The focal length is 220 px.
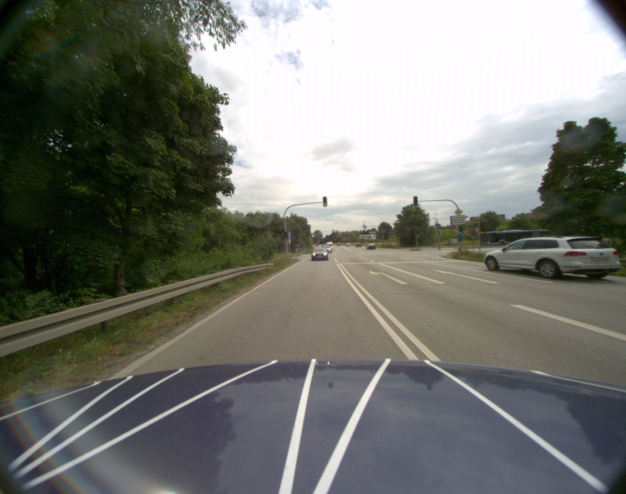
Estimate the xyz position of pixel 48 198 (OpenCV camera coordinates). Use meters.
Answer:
(-9.04, -1.74, 7.48)

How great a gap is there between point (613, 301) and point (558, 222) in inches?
675

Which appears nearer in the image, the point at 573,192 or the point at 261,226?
the point at 573,192

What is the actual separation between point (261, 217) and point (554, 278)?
52159mm

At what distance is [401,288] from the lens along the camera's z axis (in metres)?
8.20

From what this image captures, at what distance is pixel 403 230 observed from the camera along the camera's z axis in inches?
2107

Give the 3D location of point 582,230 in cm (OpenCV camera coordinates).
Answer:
(2289, -160, 1876)

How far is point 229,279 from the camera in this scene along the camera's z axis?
803cm

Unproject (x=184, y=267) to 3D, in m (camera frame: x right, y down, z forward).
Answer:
(-5.71, 0.79, 9.71)

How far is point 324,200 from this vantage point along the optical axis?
2322 cm

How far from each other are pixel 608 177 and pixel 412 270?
1722cm

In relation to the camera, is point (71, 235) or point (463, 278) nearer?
point (71, 235)

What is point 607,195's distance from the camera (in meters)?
16.2

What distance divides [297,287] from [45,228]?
26.7 feet

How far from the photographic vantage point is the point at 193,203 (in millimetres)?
8846

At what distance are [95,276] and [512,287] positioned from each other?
762 inches

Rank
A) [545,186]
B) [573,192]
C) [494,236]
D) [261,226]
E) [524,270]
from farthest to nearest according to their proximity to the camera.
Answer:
[261,226], [494,236], [545,186], [573,192], [524,270]

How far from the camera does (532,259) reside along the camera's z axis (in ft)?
30.8

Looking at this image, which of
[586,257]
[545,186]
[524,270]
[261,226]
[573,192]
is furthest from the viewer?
[261,226]

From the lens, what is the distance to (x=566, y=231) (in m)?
18.1

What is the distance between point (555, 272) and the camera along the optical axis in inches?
332

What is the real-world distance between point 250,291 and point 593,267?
11.8m
